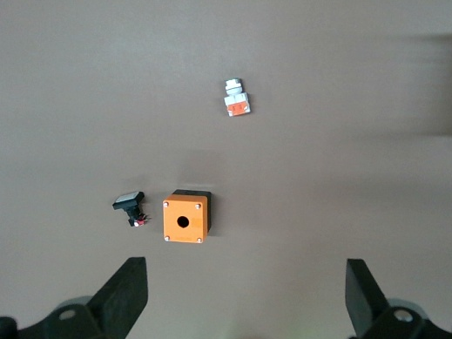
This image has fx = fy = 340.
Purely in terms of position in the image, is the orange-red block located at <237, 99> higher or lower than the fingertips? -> The orange-red block located at <237, 99> is higher in the image.
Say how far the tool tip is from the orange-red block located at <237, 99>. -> The fingertips are 44.5 cm from the orange-red block located at <237, 99>.
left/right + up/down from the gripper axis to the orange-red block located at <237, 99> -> The in-plane displacement from the gripper axis to the orange-red block located at <237, 99> amounts to 4.2 cm left and 11.2 cm up.
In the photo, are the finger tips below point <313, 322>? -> No.
